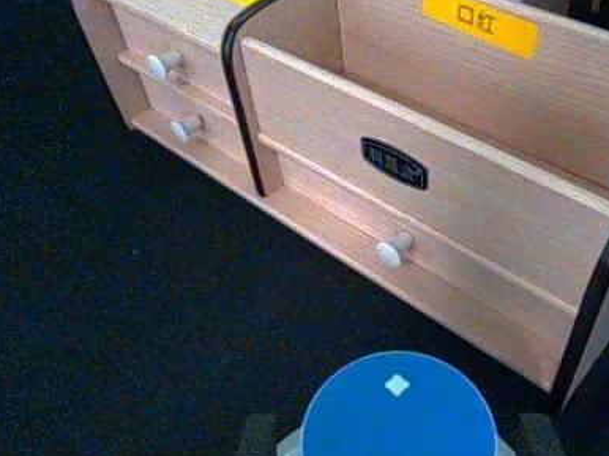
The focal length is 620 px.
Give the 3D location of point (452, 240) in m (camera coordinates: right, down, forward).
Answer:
(0.054, 0.005, 0.223)

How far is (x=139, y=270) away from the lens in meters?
0.294

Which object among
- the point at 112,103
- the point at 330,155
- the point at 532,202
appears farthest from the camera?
the point at 112,103

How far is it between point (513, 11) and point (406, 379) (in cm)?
13.3

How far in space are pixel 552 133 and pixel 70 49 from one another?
33.6 centimetres

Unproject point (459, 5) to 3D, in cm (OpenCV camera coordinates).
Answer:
(5.8, -8.3, 22.8)

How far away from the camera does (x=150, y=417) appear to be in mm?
243

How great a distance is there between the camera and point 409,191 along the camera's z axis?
224mm

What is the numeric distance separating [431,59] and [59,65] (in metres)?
0.274

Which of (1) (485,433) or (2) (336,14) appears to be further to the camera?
(2) (336,14)

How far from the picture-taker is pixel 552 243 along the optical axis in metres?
0.185

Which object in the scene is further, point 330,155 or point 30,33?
point 30,33

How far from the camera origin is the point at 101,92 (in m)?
0.397

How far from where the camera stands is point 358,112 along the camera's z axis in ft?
0.716

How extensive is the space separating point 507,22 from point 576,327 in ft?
0.364

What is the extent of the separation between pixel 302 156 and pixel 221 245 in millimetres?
64

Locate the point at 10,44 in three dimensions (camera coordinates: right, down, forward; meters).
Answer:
(-0.202, -0.126, 0.451)

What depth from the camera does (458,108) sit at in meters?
0.262

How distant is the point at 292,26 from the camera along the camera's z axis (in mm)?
265

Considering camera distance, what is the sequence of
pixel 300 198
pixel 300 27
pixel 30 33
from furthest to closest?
1. pixel 30 33
2. pixel 300 198
3. pixel 300 27

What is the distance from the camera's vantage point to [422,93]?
0.272 m

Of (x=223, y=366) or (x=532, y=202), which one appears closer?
(x=532, y=202)

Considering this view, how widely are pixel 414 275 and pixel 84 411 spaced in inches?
5.59
